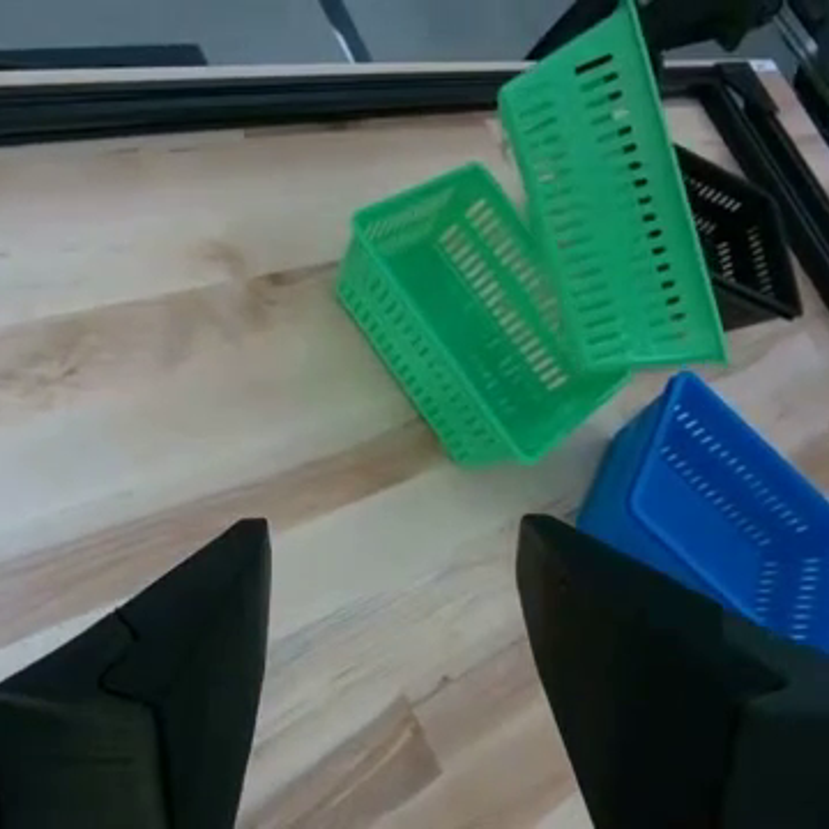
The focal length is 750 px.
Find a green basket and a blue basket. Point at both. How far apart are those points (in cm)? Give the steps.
Green basket: at (581, 104), depth ≈ 32.5 cm
Blue basket: at (698, 505), depth ≈ 47.1 cm
Difference across the image ≈ 22.9 cm
Depth difference = 47.1 - 32.5 = 14.6 cm
Distance = √(difference across the image² + depth difference²) = √(22.9² + 14.6²) = 27.2 cm
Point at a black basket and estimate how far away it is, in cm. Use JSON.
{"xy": [735, 210], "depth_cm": 57.2}
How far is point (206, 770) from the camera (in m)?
0.072
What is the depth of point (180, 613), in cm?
7.4
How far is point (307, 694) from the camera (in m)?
0.331
